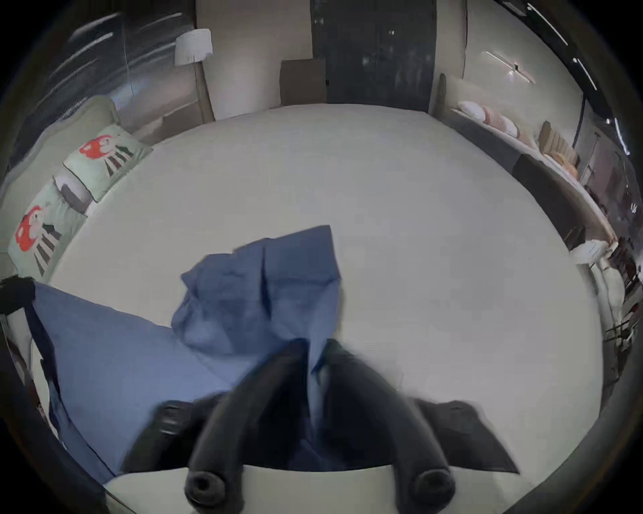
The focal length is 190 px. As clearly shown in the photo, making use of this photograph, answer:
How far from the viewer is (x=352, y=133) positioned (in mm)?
367

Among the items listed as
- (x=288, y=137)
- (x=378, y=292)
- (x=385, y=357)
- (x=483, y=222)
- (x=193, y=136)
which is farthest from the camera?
(x=193, y=136)

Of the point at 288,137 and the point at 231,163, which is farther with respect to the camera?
the point at 288,137

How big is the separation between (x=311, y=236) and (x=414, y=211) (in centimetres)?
12.2

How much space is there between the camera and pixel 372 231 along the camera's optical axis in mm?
176

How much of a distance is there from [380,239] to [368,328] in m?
0.084

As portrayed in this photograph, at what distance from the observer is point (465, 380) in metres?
0.088

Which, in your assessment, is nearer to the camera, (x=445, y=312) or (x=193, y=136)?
(x=445, y=312)

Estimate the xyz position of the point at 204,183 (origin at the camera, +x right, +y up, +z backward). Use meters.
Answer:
(-0.196, 0.125, -0.265)

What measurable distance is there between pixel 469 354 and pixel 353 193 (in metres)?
0.198

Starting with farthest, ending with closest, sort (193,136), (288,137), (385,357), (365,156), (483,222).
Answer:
(193,136), (288,137), (365,156), (483,222), (385,357)

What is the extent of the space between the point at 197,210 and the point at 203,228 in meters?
0.048

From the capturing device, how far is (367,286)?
0.140m

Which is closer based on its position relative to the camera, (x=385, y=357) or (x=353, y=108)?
(x=385, y=357)

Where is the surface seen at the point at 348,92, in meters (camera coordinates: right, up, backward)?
(0.316, 1.980, -1.688)

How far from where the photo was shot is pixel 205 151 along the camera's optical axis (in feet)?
1.259

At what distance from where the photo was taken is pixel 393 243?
166mm

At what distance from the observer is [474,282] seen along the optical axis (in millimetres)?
135

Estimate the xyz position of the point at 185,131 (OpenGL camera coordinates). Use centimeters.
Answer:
(-146.1, 136.2, -138.2)

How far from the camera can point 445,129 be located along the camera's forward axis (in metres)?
0.489

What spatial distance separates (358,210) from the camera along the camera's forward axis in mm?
195

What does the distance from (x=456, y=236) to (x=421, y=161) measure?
18.9 cm

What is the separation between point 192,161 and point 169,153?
31.2cm
